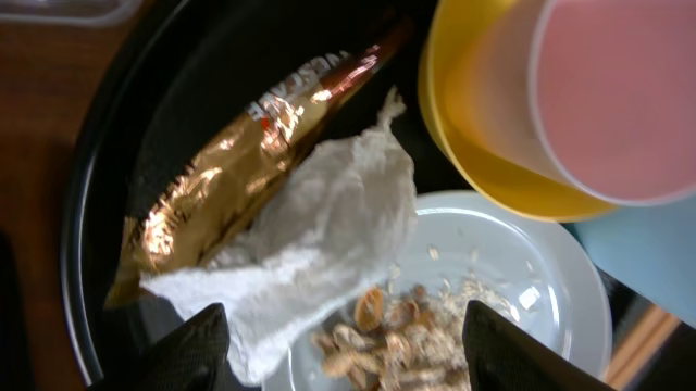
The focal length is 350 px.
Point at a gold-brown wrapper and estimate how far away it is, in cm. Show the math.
Position in the image: (209, 205)
Edge pixels: (108, 295), (402, 21)
Apparent span = sqrt((402 - 108)^2 + (295 - 21)^2) = 402 px
Physical span: about 19.0 cm
Distance from the camera = focal length * physical span / apparent span = 350 * 19.0 / 402 = 16.5 cm
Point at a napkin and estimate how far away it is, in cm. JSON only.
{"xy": [315, 251], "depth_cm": 13.5}
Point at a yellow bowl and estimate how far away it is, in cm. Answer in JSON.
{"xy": [533, 196], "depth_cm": 14.3}
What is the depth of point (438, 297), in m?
0.19
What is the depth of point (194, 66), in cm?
15.8
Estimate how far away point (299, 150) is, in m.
0.16
